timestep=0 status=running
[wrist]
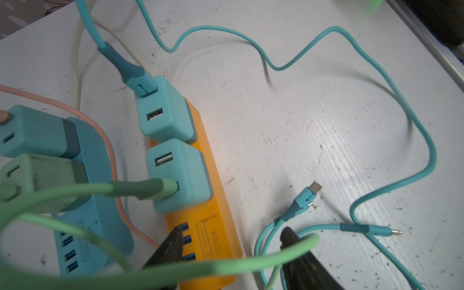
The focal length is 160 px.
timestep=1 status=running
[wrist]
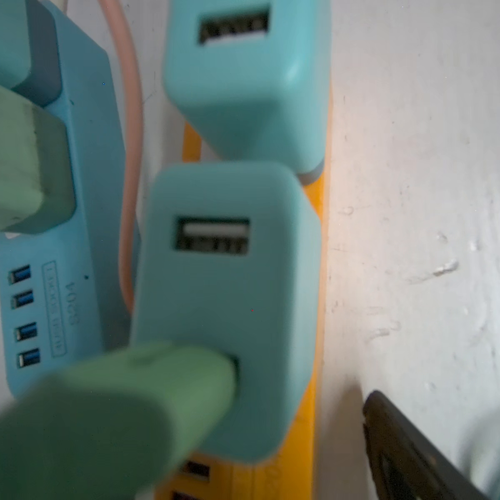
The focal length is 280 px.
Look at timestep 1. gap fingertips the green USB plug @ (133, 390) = 0.074 meters
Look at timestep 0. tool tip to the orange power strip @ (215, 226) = 0.040 meters
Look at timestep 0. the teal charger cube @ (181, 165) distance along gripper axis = 0.021 meters
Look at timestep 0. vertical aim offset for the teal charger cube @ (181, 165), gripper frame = 0.031 meters up
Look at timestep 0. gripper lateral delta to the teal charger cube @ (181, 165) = 0.031 meters to the left
